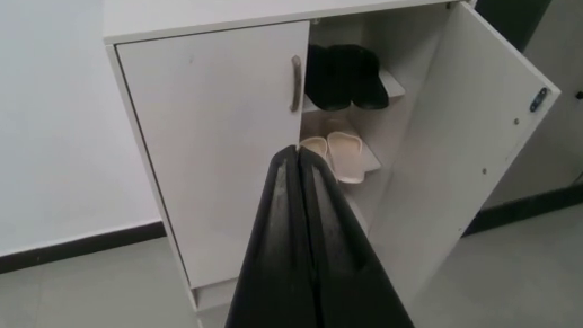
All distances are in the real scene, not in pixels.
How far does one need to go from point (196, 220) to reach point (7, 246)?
687 mm

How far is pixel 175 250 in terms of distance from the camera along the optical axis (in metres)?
0.751

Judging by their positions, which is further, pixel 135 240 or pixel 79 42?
pixel 135 240

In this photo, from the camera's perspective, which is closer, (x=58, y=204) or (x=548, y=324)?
(x=58, y=204)

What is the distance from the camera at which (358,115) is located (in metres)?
0.990

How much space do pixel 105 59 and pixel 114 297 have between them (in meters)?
0.678

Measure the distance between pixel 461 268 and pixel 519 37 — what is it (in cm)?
75.9

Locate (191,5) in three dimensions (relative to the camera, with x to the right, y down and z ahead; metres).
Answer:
(-0.133, -0.209, 0.484)

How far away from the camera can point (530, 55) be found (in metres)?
0.734

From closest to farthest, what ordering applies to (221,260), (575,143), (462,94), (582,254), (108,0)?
(108,0) < (462,94) < (221,260) < (575,143) < (582,254)

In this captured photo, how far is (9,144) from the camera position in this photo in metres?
0.786

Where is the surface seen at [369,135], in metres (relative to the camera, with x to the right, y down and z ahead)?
(0.195, -0.071, 0.961)

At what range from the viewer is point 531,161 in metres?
1.067

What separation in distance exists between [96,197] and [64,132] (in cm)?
23.1

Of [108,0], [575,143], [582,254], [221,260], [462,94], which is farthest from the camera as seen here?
[582,254]

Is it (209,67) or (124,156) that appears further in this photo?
(124,156)

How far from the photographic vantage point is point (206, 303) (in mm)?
1015

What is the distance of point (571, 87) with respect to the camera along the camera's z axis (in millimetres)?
863

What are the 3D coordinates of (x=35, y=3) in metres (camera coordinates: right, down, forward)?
(-0.454, -0.284, 0.633)

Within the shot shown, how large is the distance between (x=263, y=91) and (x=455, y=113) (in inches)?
13.86

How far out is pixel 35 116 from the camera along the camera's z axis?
76.5cm

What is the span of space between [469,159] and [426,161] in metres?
0.114

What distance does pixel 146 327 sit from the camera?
981 mm
